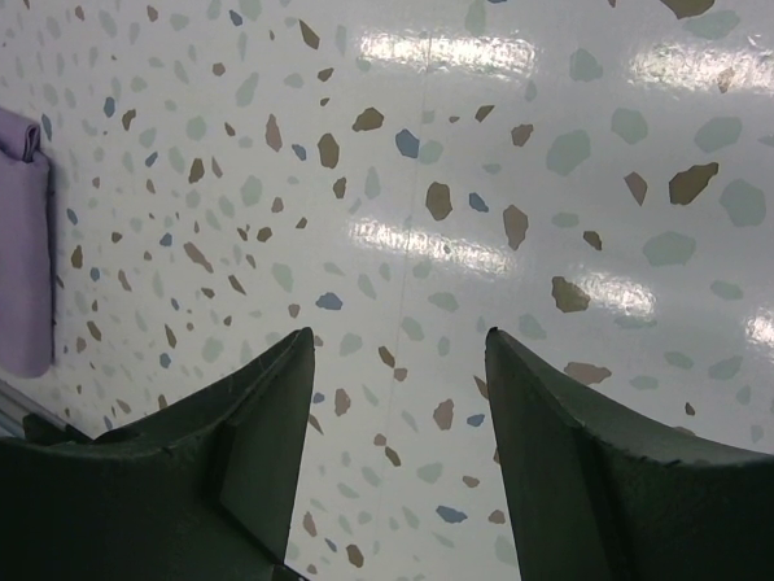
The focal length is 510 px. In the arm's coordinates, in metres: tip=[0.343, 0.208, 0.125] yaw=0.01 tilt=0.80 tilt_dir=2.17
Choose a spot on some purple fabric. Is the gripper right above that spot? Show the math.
Purple fabric: pixel (13, 244)
Spot straight below the gripper: (517, 268)
Error right in the picture ~ -0.428 m
Error up in the picture ~ -0.021 m (measured parallel to the ground, though from here the point appears above the landing spot)
Picture right, in the arm's axes = (cos(yaw), sin(yaw)) = (cos(0.01), sin(0.01)) = (1.000, 0.010)
Picture up, in the arm's axes = (-sin(yaw), cos(yaw)) = (-0.010, 1.000)
Move = error right * picture right + error up * picture up = -0.428 * (1.000, 0.010) + (-0.021) * (-0.010, 1.000) = (-0.428, -0.025) m
Target = tip + move = (0.343, 0.208) + (-0.428, -0.025) = (-0.085, 0.183) m
Distance to move = sqrt((-0.428)**2 + (-0.025)**2) = 0.429 m
Lined up (within 0.02 m)? 0.429 >= 0.02, so no
